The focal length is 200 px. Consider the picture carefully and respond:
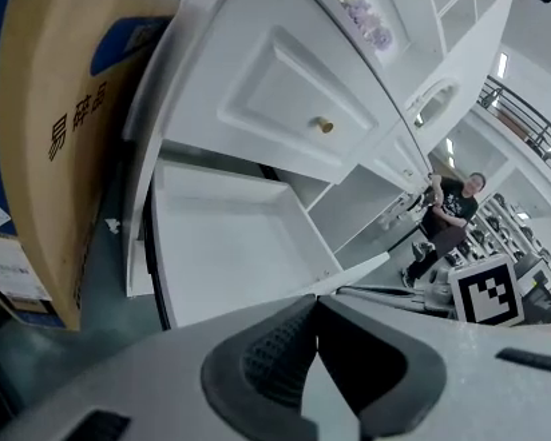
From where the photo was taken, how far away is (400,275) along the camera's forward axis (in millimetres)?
1564

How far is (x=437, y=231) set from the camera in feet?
4.812

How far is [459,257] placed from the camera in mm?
3031

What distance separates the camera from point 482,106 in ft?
7.963

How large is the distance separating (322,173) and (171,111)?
0.970 feet

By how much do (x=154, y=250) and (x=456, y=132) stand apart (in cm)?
509.6

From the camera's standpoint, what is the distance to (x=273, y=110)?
23.9 centimetres

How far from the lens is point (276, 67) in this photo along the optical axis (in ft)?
0.629

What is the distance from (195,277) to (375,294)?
0.938 ft

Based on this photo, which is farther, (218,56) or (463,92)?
(463,92)

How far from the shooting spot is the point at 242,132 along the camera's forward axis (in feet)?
0.825

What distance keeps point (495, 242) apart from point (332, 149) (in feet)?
15.044

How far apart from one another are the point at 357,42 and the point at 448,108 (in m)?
2.140

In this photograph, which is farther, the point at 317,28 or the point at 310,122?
the point at 310,122

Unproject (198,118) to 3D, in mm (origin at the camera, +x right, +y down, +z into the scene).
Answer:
(-91, -114, 210)

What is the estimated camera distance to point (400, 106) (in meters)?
0.314

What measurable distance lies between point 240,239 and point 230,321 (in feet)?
1.196

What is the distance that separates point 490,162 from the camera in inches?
99.00

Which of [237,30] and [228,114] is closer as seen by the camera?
[237,30]

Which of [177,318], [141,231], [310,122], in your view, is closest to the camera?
[177,318]

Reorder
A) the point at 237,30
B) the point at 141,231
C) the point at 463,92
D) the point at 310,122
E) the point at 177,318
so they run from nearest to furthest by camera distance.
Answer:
the point at 237,30 → the point at 177,318 → the point at 310,122 → the point at 141,231 → the point at 463,92

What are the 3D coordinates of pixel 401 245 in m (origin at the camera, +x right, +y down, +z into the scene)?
(1.367, 0.300, 1.946)

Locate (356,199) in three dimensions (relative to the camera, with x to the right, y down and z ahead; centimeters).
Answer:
(43.0, -10.7, 101.5)
